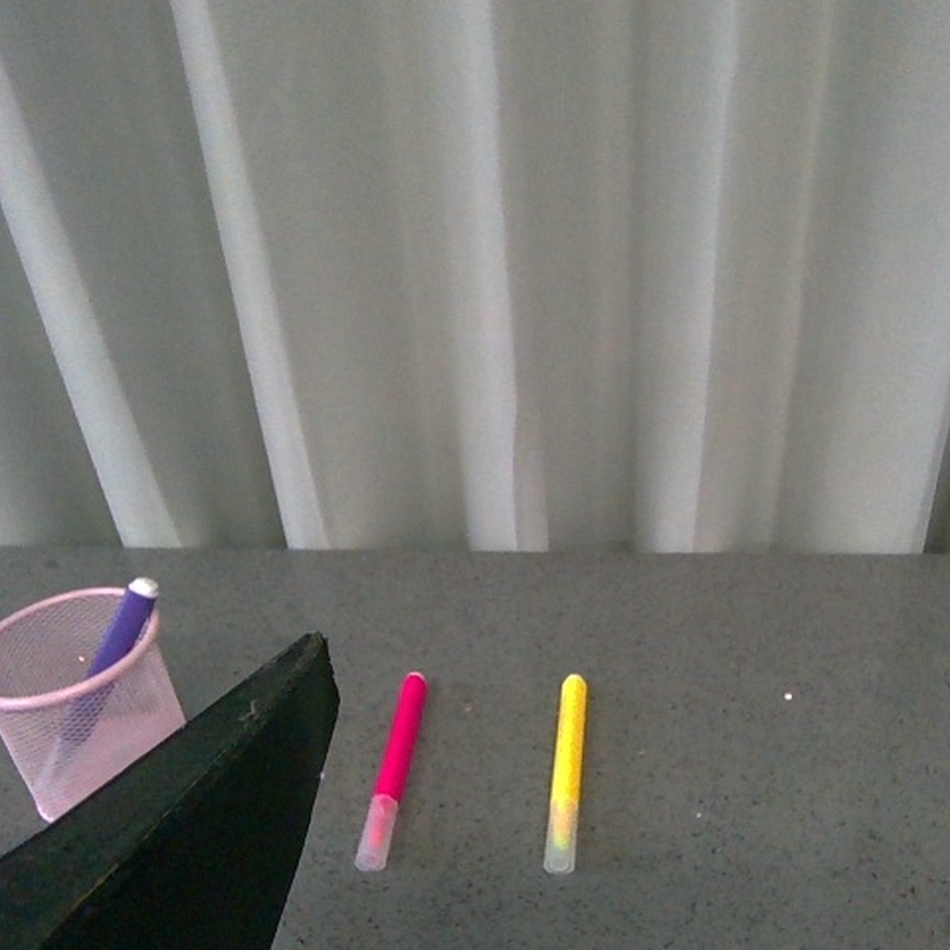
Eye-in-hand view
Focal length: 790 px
Prompt: How much lateral travel brings the tool tip in line with the pink pen? Tell me briefly.
Response: 0.113 meters to the left, roughly.

Prompt: Say the depth of the cup. Tell me briefly.
Response: Looks like 0.376 meters.

Prompt: Along the gripper's forward direction, how far do the fingertips have left to the pink pen? Tell me briefly.
Response: Approx. 0.210 meters.

Prompt: Looking at the image, is the cup situated on the gripper's left or right? Tell me briefly.
Response: Left, that's it.

Prompt: Looking through the gripper camera, what's the vertical distance between the gripper's aim line and the pink pen? Tell me briefly.
Response: 0.290 meters down in the wrist view.

